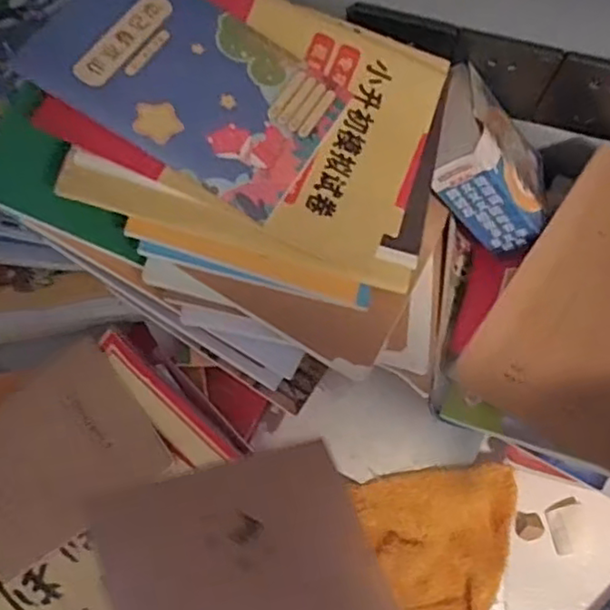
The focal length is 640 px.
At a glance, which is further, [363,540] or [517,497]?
[517,497]

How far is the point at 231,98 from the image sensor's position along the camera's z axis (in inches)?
19.26

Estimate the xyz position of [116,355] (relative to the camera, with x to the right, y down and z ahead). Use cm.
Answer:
(-16.6, 4.5, 57.0)

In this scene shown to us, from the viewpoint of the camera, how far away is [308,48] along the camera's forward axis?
518 millimetres

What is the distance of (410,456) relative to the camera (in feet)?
1.943

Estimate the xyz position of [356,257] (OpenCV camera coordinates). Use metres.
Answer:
(0.038, -0.035, 0.478)

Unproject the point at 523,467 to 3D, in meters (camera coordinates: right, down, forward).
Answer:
(0.216, 0.160, 0.607)

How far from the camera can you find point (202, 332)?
1.593ft

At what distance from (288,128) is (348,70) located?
7.5cm

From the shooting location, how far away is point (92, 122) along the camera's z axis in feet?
1.519

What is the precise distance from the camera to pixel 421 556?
580 millimetres

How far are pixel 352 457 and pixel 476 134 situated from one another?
0.304m

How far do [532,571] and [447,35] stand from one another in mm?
489

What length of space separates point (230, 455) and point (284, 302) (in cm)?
17.5

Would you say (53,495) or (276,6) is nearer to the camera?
(276,6)

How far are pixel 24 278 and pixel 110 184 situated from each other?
23.7 cm

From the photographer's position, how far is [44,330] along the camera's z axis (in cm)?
59.9

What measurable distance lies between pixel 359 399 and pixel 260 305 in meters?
0.186

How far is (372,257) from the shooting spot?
481 millimetres

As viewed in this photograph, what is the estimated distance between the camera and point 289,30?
522 millimetres

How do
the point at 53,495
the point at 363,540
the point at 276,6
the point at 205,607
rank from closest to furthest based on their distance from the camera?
the point at 205,607 → the point at 363,540 → the point at 276,6 → the point at 53,495

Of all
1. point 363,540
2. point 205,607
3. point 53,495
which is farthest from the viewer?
point 53,495
